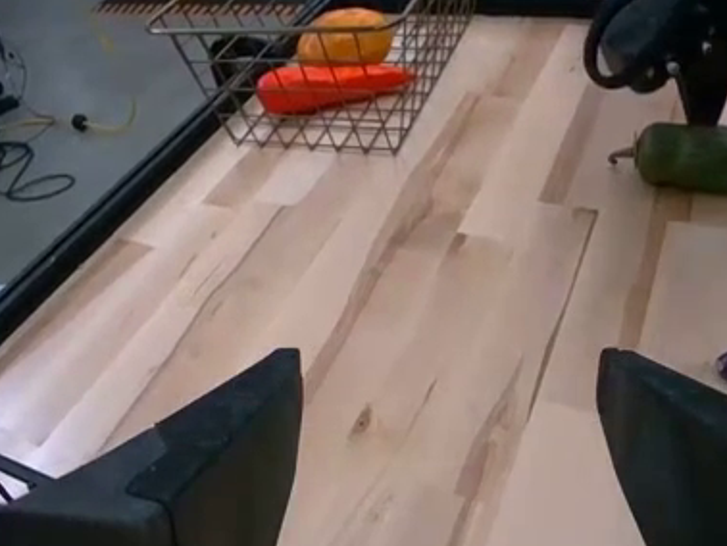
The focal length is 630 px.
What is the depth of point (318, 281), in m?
0.421
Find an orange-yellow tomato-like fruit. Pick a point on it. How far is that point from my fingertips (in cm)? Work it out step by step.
Where the fingertips would meet: pixel (453, 374), depth ~ 11.0 cm
Orange-yellow tomato-like fruit: pixel (349, 54), depth ~ 57.2 cm
Forward = object depth - fingertip depth = 57.2 - 11.0 = 46.2 cm
Right of the fingertips ~ -5.3 cm
Down from the fingertips ~ -21.2 cm
Straight-line distance = sqrt(forward**2 + right**2 + down**2) = sqrt(46.2**2 + (-5.3)**2 + (-21.2)**2) = 51.1 cm
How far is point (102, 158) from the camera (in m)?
2.276
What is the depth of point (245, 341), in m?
0.395
